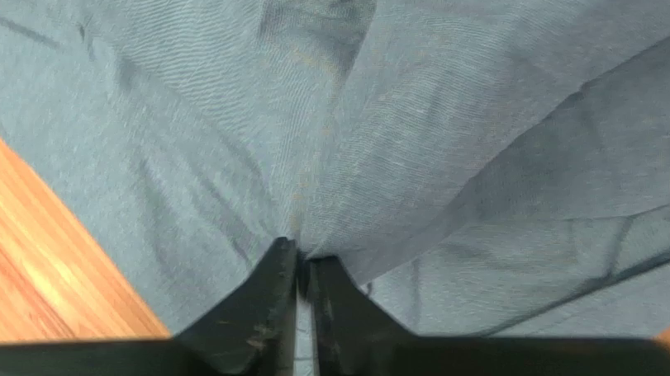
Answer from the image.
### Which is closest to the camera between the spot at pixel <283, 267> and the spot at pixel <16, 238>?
the spot at pixel <283, 267>

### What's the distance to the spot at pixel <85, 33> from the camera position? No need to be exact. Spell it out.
twenty-two centimetres

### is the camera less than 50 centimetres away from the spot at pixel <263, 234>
yes

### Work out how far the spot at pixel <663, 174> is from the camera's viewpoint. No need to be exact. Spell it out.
nineteen centimetres

